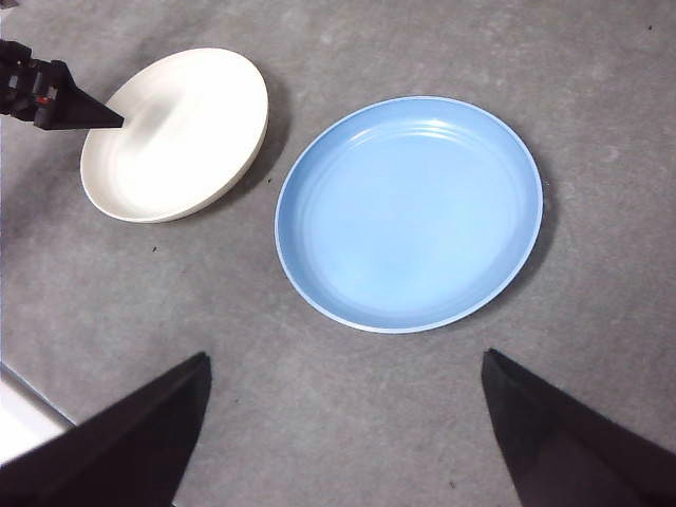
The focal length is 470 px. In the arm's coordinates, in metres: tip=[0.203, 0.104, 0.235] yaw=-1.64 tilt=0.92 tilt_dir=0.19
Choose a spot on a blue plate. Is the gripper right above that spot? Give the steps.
Blue plate: at (411, 211)
Spot straight below the gripper: (451, 456)
Gap right in the image: about -0.012 m
Gap up in the image: about 0.177 m
Image right, in the arm's axes = (cos(yaw), sin(yaw)) = (cos(-1.64), sin(-1.64)) = (-0.069, -0.998)
Image up, in the arm's axes = (-sin(yaw), cos(yaw)) = (0.998, -0.069)
Move = gap right * image right + gap up * image up = -0.012 * (-0.069, -0.998) + 0.177 * (0.998, -0.069) = (0.177, 0.000) m
New position = tip + move = (0.203, 0.104) + (0.177, 0.000) = (0.380, 0.104) m
Length of the move = sqrt(0.177^2 + 0.000^2) = 0.177 m
Lined up (within 0.02 m)? 0.177 >= 0.02, so no
